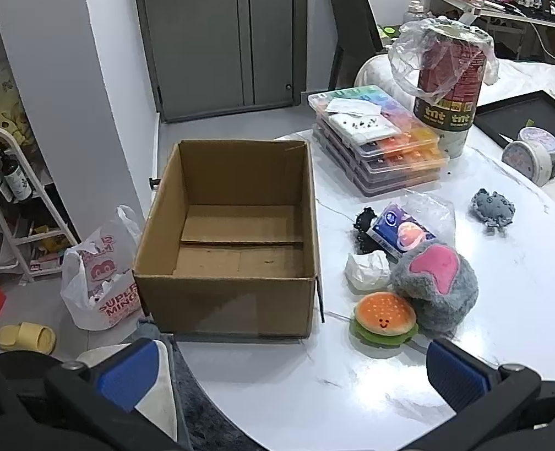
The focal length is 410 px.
**Estimate, in the real 3D scene, the distance from the blue tissue pack @ (401, 229) to the bag-lined tube bin @ (451, 91).
A: 51.2 cm
B: 11.2 cm
C: 24.0 cm
D: 109.5 cm**
C: 24.0 cm

**Estimate, in the real 3D scene, the distance from the small grey plush @ (493, 208) to the round white marble table @ (520, 328).
A: 5.4 cm
B: 9.9 cm
C: 2.9 cm
D: 18.1 cm**
D: 18.1 cm

**Estimate, in the real 3D scene, the distance from the point at (117, 233) to the burger plush @ (385, 318).
A: 209.3 cm
B: 102.1 cm**
B: 102.1 cm

